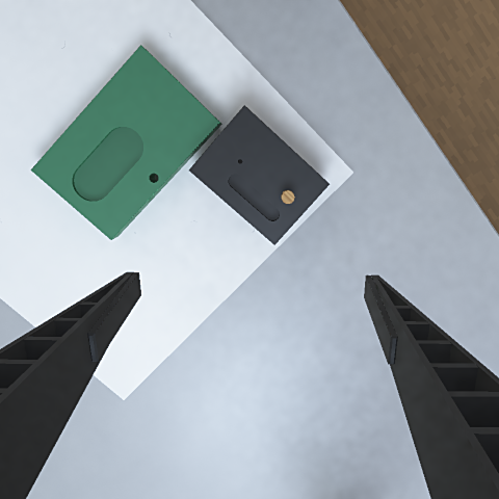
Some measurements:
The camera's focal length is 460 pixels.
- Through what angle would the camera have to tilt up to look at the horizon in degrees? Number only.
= 79
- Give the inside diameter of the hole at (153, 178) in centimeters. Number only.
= 0.9
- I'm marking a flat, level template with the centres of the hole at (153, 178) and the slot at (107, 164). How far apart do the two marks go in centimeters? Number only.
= 4.2
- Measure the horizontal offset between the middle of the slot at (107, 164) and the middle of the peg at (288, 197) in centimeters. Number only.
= 16.4
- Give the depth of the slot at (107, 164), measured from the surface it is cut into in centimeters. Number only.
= 0.4
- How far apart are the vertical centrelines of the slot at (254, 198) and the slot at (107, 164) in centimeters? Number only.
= 13.5
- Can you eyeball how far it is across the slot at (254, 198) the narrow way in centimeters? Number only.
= 1.2
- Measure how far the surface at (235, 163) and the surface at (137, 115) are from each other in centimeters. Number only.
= 9.8
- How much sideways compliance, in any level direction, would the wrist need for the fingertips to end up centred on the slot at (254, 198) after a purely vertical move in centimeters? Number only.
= 1.2
